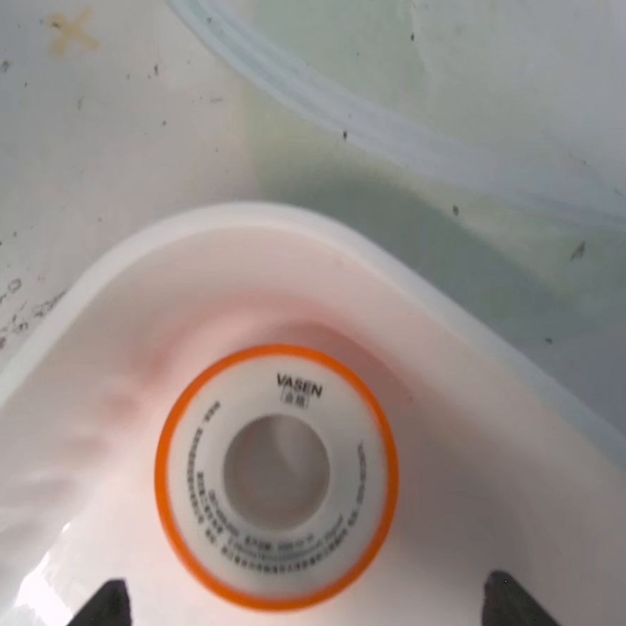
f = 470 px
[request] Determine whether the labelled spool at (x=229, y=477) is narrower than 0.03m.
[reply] No
